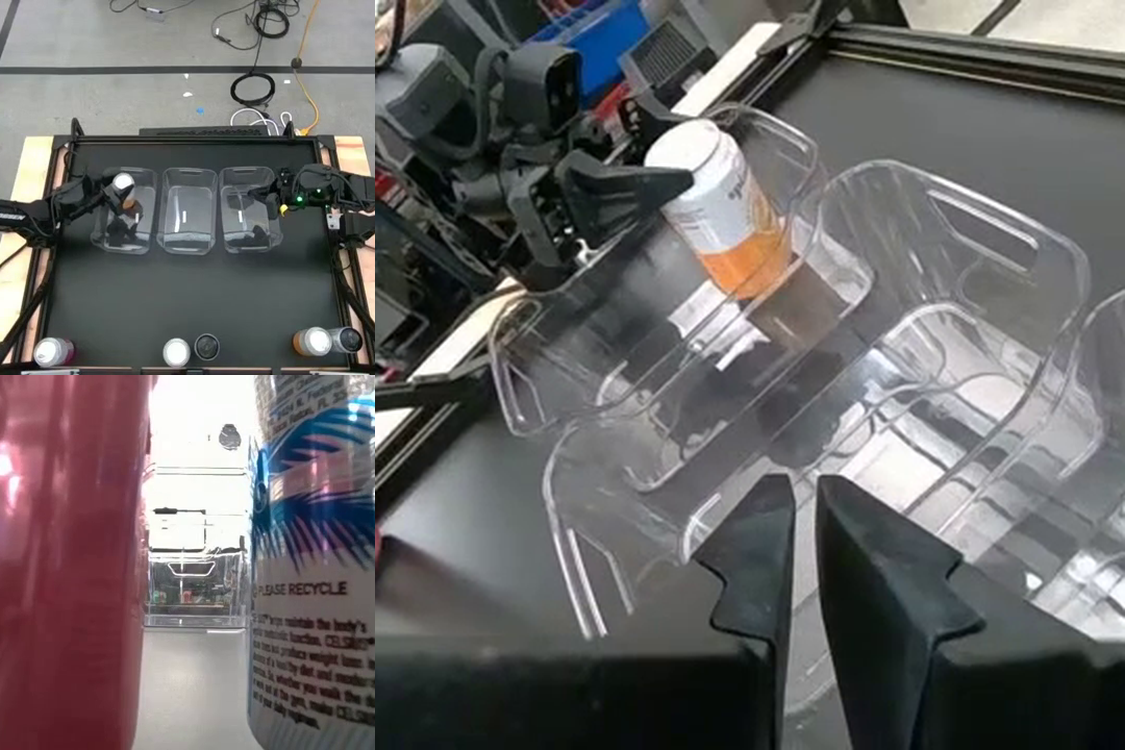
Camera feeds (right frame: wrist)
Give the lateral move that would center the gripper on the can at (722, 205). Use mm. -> left: 22 mm
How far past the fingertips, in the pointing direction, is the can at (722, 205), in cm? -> 35.0 cm
